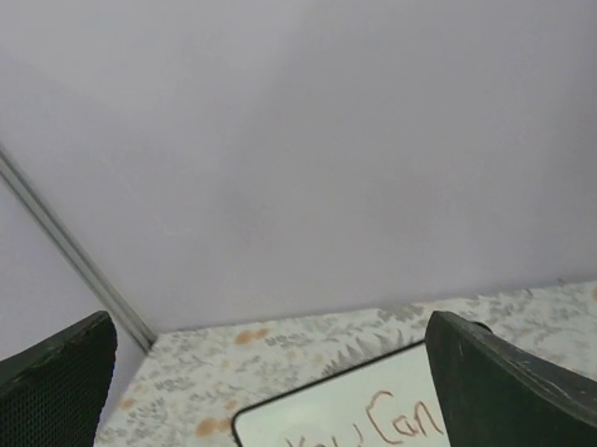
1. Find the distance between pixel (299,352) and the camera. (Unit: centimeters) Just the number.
92.8
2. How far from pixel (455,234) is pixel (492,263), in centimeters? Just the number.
7.5
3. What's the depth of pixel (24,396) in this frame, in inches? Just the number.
3.6
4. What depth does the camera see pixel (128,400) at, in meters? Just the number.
1.017
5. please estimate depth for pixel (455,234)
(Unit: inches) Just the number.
32.1
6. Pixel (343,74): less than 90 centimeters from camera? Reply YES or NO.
YES
